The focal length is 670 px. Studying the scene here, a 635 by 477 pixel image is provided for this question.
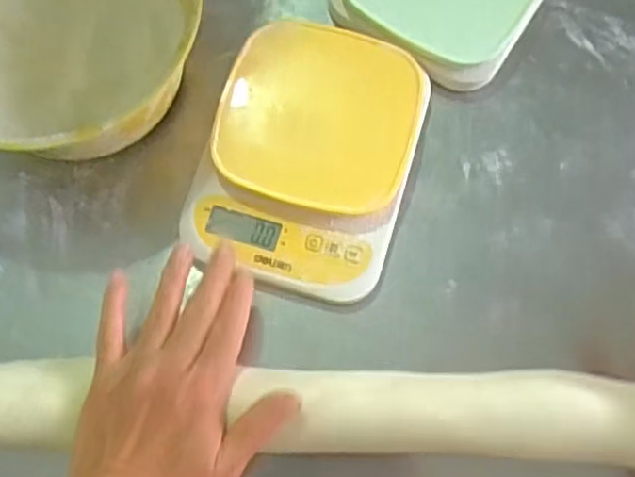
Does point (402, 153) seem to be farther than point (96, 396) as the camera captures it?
Yes

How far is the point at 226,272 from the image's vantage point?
1.481 ft

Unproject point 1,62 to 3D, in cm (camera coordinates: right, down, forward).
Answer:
(-23.4, -13.0, 49.9)

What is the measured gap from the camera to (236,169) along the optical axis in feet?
1.60

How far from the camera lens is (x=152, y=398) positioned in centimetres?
40.2

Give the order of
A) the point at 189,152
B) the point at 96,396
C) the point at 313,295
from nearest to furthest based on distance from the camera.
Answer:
the point at 96,396 → the point at 313,295 → the point at 189,152

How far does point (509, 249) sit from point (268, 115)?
20.3cm

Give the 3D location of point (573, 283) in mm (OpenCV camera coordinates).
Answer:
(185, 32, 488)

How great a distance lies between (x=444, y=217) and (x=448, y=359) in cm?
10.6

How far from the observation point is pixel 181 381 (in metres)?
0.41

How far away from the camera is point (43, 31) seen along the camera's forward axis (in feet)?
1.69

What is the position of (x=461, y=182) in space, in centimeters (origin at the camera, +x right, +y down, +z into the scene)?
(10.9, -4.3, 51.3)

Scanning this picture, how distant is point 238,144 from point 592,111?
0.904 ft

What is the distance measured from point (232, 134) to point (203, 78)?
0.07 m

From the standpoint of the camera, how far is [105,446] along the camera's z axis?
392mm

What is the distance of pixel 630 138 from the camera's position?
20.51 inches

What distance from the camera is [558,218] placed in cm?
50.3

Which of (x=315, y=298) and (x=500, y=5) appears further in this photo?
(x=500, y=5)

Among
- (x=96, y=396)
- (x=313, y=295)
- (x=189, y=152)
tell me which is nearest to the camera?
(x=96, y=396)

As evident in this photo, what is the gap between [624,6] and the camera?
55.3 cm

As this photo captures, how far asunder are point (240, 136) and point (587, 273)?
27.1 centimetres

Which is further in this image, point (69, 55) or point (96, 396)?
point (69, 55)

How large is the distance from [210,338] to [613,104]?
35.8 centimetres
